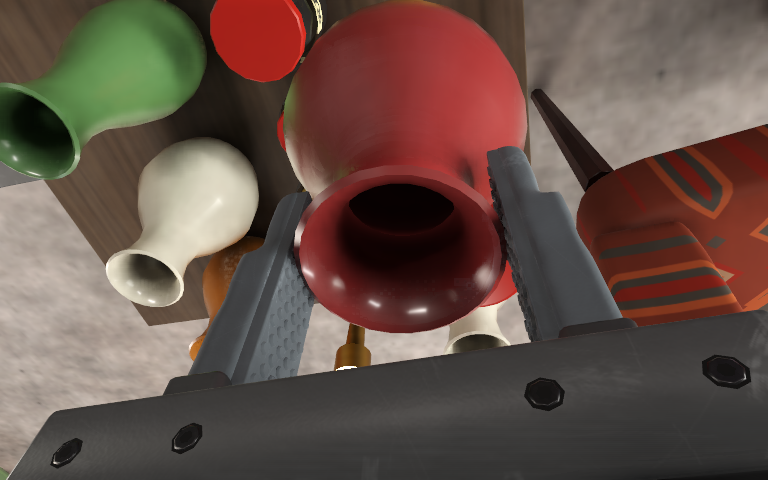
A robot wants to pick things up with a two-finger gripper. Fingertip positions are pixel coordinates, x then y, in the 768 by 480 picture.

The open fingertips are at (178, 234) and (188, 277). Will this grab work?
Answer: No

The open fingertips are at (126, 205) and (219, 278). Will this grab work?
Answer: Yes

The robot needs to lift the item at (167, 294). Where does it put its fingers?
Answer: [[120, 218], [212, 270]]

